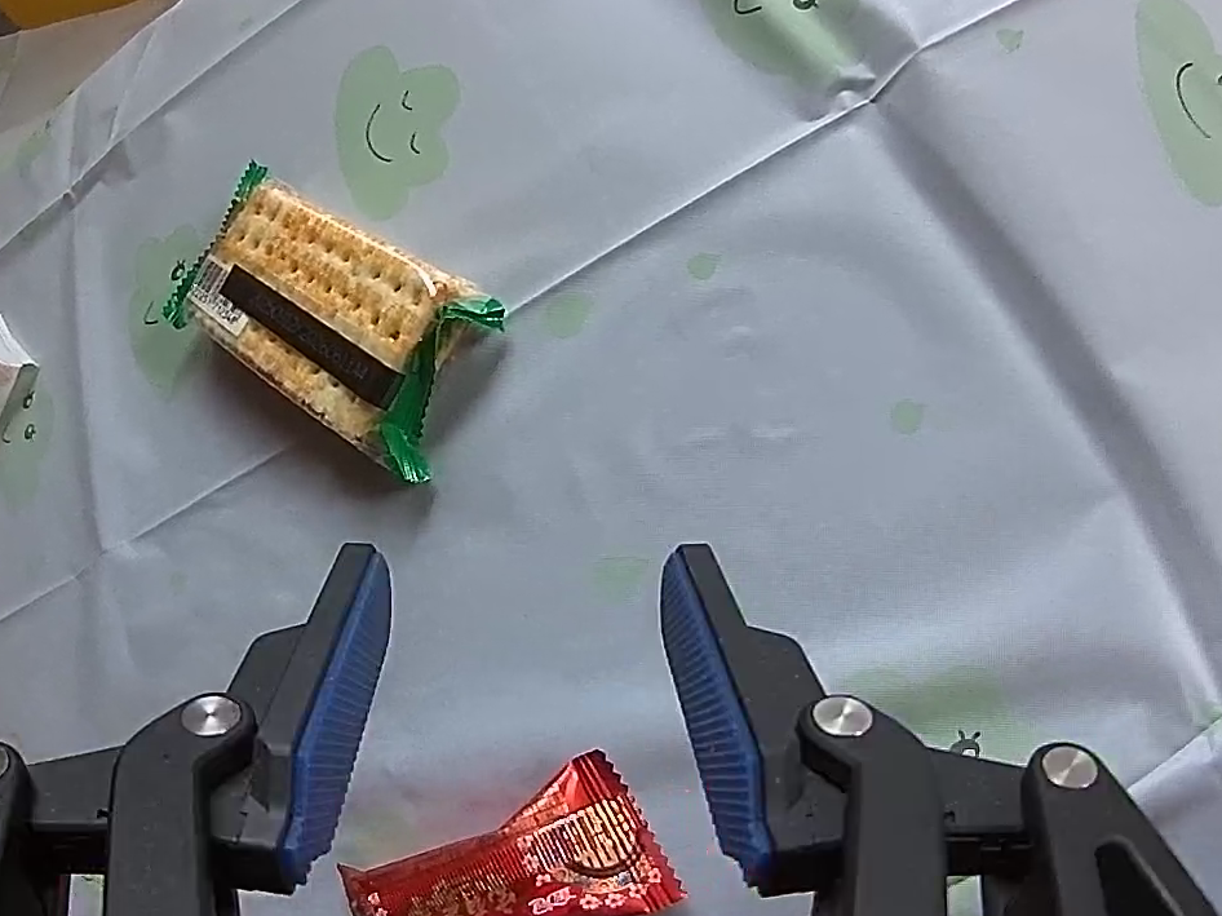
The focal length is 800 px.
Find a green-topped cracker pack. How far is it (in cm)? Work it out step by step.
Position in the image: (336, 315)
Endpoints: (291, 398), (387, 243)
Size in pixels = sqrt((387 - 291)**2 + (398 - 243)**2) = 182 px
True size ~ 4.7 cm
Depth = focal length * true size / size in pixels = 800 * 4.7 / 182 = 20.7 cm
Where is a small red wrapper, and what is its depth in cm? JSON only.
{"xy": [580, 858], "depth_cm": 13.5}
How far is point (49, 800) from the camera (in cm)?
6.3
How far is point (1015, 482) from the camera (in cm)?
13.8
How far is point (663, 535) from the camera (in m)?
0.166
